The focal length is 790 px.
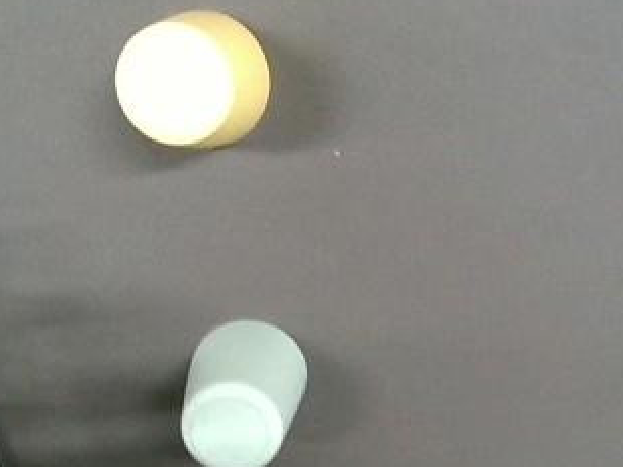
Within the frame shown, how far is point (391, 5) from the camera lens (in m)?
0.460

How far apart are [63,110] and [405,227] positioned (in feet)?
0.701

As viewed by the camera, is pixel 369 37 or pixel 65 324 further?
pixel 65 324

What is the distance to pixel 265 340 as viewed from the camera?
48.2 centimetres

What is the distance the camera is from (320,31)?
0.464m

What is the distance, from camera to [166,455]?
523 millimetres

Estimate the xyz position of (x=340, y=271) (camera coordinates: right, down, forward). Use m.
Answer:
(0.019, 0.025, 0.494)

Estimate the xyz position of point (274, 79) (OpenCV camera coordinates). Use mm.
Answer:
(-21, -88, 470)

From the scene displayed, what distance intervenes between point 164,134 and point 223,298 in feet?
0.454

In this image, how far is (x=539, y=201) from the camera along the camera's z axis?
481 millimetres

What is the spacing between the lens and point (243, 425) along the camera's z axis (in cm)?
41.9

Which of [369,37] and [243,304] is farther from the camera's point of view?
[243,304]

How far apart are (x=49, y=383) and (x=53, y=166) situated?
14.1 cm

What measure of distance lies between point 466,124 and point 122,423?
0.294m

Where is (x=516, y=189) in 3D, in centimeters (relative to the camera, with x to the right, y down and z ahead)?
(12.6, -2.7, 48.0)

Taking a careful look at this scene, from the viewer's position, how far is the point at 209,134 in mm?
397

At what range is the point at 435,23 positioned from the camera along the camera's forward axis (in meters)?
0.461

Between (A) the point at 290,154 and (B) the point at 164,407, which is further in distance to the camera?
(B) the point at 164,407

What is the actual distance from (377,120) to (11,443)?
12.70 inches

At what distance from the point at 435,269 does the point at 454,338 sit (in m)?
0.048

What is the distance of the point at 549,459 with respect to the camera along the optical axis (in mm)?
519
